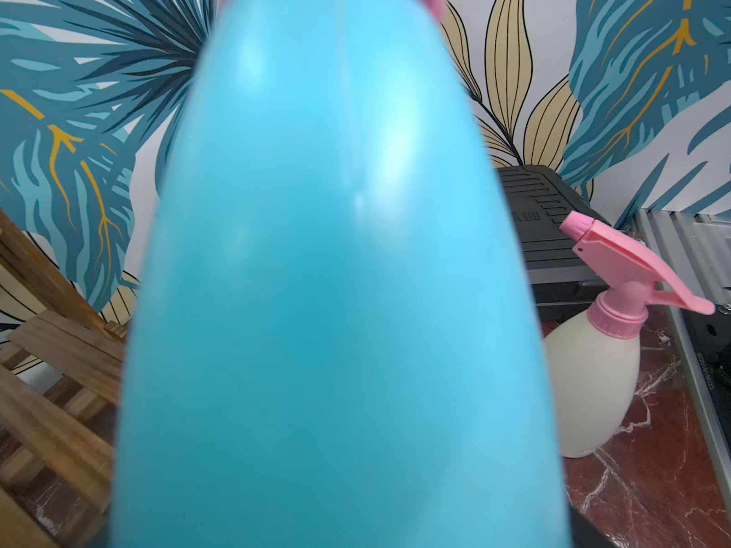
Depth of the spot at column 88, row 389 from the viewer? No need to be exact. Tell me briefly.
Approximately 0.21 meters.
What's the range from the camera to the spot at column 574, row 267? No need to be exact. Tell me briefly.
0.37 meters.
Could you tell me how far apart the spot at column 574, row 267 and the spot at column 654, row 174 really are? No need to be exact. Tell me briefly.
Close to 0.31 meters.
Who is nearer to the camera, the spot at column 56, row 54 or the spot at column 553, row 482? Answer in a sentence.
The spot at column 553, row 482 is in front.
